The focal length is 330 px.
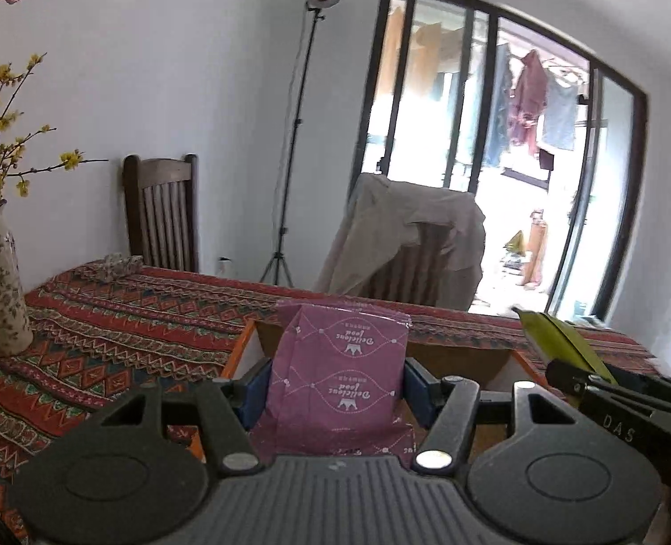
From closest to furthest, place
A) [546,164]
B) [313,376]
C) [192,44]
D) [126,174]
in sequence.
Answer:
[313,376]
[126,174]
[192,44]
[546,164]

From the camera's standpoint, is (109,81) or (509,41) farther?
(509,41)

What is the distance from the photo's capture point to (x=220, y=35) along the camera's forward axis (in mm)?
960

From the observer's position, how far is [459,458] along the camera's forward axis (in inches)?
2.33

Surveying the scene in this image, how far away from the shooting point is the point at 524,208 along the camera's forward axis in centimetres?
346.1

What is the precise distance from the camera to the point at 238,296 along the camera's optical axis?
56.3 centimetres

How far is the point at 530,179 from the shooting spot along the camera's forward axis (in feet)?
10.98

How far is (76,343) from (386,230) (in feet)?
3.26

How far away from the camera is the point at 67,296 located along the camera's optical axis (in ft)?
1.42

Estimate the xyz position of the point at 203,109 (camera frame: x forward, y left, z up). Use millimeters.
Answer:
(1043, 480, 599)

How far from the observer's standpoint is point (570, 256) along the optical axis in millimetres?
2042

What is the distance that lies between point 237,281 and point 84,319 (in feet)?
0.99

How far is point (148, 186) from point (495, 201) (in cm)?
352.5

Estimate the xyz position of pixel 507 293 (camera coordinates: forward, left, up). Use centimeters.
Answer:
(325.3, -186.6, -21.4)

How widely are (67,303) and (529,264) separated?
417.4 cm

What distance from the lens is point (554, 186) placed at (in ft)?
10.80

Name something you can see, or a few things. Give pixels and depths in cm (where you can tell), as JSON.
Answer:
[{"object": "purple snack packet", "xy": [339, 378], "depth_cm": 13.2}, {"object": "open cardboard box", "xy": [465, 358], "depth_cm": 38.1}, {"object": "flowered vase", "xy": [1, 290]}]

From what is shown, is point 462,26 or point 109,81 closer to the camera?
point 109,81
